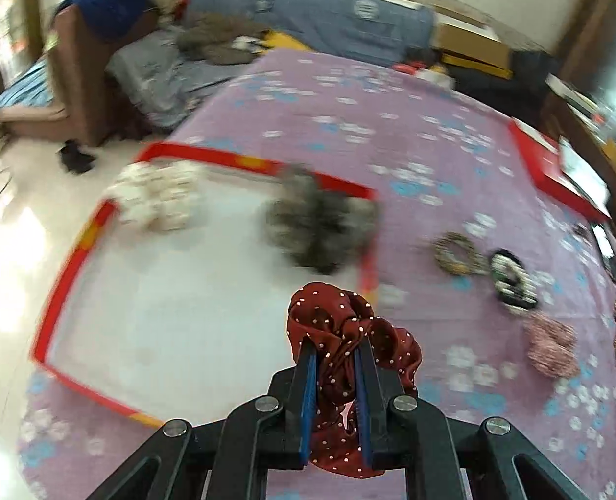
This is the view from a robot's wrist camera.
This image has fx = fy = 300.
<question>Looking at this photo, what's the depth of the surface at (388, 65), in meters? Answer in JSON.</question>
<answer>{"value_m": 1.33}</answer>
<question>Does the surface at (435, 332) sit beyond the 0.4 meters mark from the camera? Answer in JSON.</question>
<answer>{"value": false}</answer>
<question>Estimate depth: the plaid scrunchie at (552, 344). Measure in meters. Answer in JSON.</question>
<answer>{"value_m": 0.23}</answer>
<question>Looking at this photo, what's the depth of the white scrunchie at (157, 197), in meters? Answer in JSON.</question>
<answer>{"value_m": 0.26}</answer>
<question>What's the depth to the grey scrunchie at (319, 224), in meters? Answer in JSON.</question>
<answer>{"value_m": 0.26}</answer>
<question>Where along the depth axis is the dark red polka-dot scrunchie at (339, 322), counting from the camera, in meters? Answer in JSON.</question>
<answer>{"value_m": 0.11}</answer>
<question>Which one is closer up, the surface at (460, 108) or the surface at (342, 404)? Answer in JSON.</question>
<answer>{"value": "surface at (342, 404)"}</answer>
